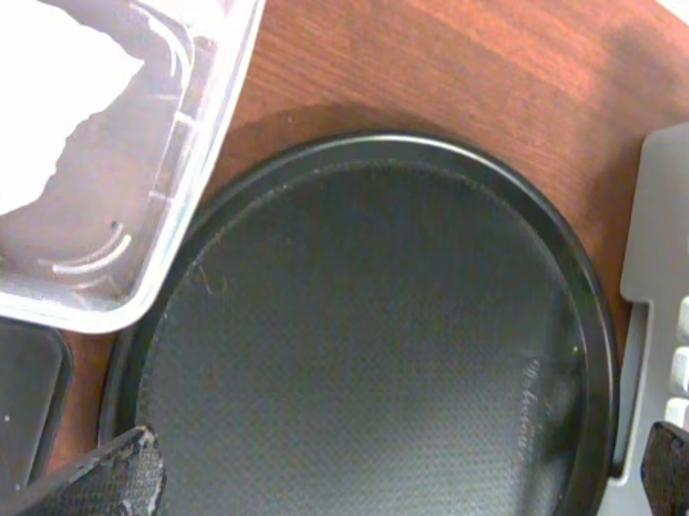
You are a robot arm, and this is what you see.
L/R of the white napkin @ column 23, row 71 w.r.t. gripper = left
end effector to the white napkin @ column 23, row 71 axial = 17.1 cm
Wrist-cam up/down from the gripper axis toward the white napkin @ column 23, row 71 = up
